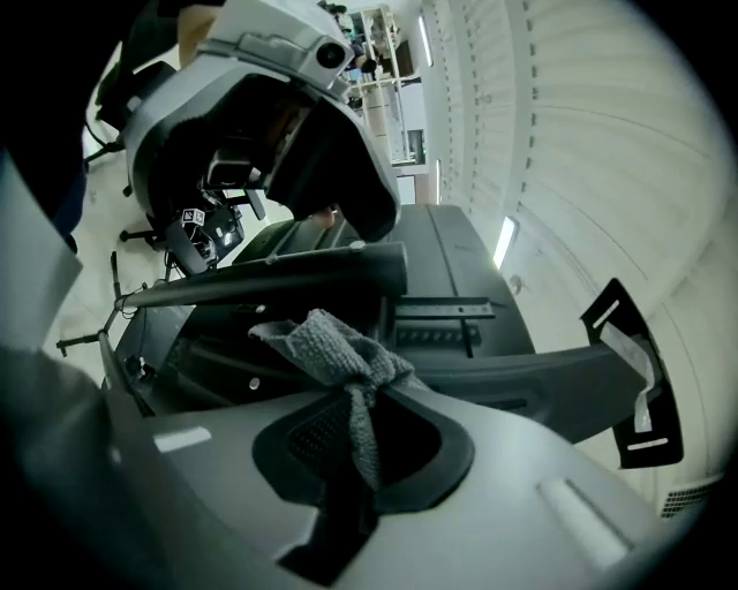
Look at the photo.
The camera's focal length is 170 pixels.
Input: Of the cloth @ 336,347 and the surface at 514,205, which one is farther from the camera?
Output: The surface at 514,205
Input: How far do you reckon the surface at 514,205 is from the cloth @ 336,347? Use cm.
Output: 254.3 cm
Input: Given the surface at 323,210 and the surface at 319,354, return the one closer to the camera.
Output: The surface at 319,354
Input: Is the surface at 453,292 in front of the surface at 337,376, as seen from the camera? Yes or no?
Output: No
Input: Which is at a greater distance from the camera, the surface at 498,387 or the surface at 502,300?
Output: The surface at 502,300
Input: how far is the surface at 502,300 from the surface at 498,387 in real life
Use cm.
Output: 22.3 cm
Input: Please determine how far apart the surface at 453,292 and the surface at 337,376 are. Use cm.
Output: 24.5 cm
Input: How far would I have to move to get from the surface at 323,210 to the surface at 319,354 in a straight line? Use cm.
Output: 9.9 cm
